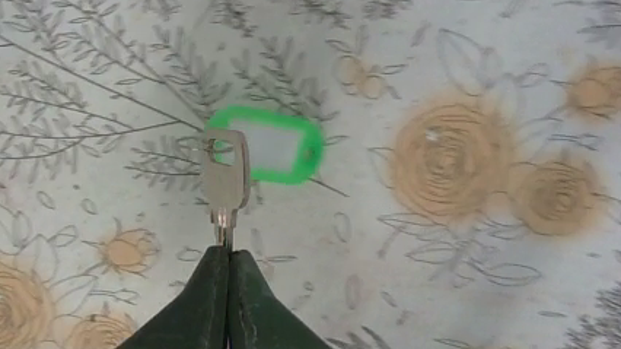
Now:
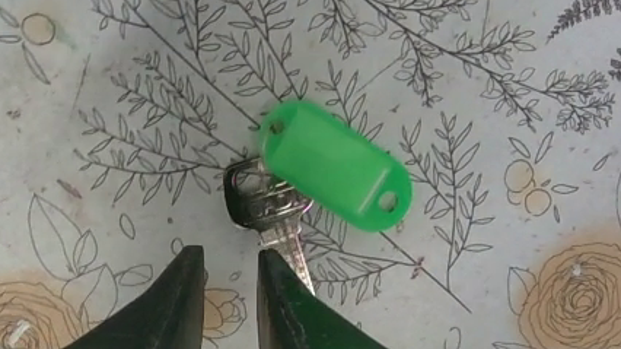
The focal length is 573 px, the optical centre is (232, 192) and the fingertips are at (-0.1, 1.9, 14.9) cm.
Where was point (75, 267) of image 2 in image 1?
[18, 243]
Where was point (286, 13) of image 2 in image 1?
[110, 0]
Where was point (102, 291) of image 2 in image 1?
[44, 255]
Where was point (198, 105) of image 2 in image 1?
[68, 91]
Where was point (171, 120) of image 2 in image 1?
[51, 109]
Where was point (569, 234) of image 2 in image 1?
[411, 106]
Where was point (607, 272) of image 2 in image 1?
[459, 129]
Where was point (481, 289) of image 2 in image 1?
[350, 174]
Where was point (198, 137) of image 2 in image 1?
[76, 116]
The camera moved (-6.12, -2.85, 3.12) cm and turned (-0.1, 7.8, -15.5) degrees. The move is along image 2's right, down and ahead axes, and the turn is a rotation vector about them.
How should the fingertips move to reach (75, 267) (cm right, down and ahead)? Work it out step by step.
Match in image 1: (18, 243)
Lens distortion: small
With the camera's turn undone = (18, 243) rotated by (0.1, -7.8, 15.5) degrees = (-82, 171)
Shift in x = -82 - 75 = -157 px
Pixels from centre = -82 - 232 = -314 px
Depth = (focal length * move right - pixels from centre * move ahead) / shift = (573 * (-6.12) - (-314) * 3.12) / (-157) = (-3506.76 - (-979.68)) / (-157) = -2527.08 / (-157) = 16.1 cm
Right of the camera = (x - centre x) * depth / focal length = (75 - 232) * 16.1 / 573 = -4.4 cm
Down from the camera = (y - centre y) * depth / focal length = (267 - 192) * 16.1 / 573 = 2.1 cm
Offset = (right, down, depth) - fingertips = (-4.4, 2.1, 16.1) - (-0.1, 1.9, 14.9) = (-4.3, 0.2, 1.2) cm
Between the fingers? maybe
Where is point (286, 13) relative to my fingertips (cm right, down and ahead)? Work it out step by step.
Match in image 1: (110, 0)
Lens distortion: small
With the camera's turn undone = (110, 0) rotated by (0.1, -7.8, 15.5) degrees = (85, -45)
Shift in x = 85 - 286 = -201 px
Pixels from centre = 85 - 232 = -147 px
Depth = (focal length * move right - pixels from centre * move ahead) / shift = (573 * (-6.12) - (-147) * 3.12) / (-201) = (-3506.76 - (-458.64)) / (-201) = -3048.12 / (-201) = 15.2 cm
Right of the camera = (x - centre x) * depth / focal length = (286 - 232) * 15.2 / 573 = 1.4 cm
Down from the camera = (y - centre y) * depth / focal length = (13 - 192) * 15.2 / 573 = -4.7 cm
Offset = (right, down, depth) - fingertips = (1.4, -4.7, 15.2) - (-0.1, 1.9, 14.9) = (1.5, -6.6, 0.3) cm
Between the fingers? no
